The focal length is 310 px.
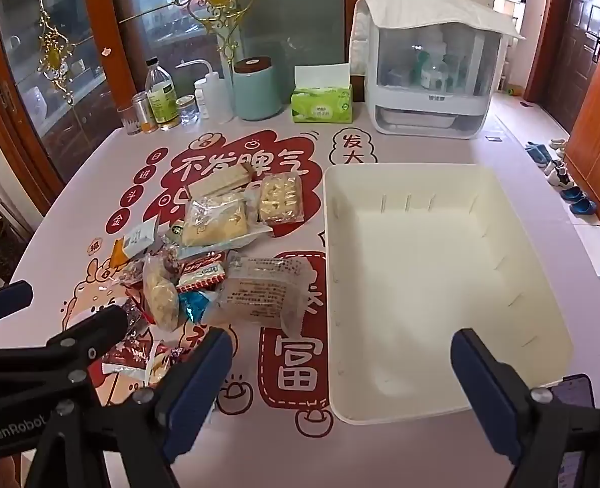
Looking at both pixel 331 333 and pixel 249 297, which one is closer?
pixel 331 333

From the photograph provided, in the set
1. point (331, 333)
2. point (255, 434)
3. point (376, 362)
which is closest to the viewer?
point (331, 333)

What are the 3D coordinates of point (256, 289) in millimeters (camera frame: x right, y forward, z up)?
(-49, 341, -50)

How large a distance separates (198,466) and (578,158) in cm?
240.4

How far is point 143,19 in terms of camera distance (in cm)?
56.6

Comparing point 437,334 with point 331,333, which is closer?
point 331,333

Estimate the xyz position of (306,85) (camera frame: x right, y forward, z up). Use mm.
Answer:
(6, 620, 351)

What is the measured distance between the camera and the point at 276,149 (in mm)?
591

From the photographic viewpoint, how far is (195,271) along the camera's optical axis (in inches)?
14.63

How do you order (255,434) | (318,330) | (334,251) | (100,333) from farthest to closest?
(334,251)
(318,330)
(255,434)
(100,333)

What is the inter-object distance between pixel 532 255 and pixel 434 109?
354 millimetres

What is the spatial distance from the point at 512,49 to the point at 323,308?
3.356 m

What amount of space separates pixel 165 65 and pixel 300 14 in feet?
1.251

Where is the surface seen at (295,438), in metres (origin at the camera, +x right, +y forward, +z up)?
(-0.011, 0.272, -0.200)

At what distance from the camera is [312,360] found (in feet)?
1.071

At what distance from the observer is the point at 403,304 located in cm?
35.3

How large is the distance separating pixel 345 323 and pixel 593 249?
68.21 inches

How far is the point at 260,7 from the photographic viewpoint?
22.17 inches

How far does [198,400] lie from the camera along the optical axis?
0.282 ft

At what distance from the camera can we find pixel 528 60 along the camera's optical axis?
2003mm

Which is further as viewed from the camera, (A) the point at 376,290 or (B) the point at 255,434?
(A) the point at 376,290

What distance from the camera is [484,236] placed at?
392 millimetres

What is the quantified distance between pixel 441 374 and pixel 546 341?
0.127m
